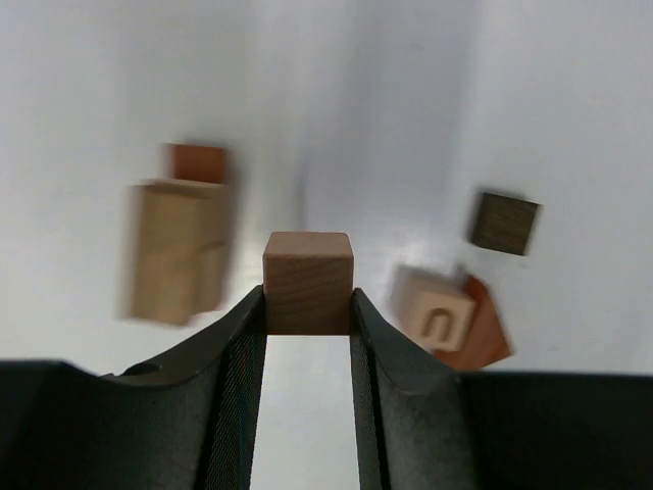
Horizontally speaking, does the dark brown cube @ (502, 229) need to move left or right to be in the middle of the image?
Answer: left
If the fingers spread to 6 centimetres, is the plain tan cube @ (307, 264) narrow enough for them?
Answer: Yep
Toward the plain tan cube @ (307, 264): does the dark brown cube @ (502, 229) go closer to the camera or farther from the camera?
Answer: closer
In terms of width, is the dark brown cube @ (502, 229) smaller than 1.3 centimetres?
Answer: Nope
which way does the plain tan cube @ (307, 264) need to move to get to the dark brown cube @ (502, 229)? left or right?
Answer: right
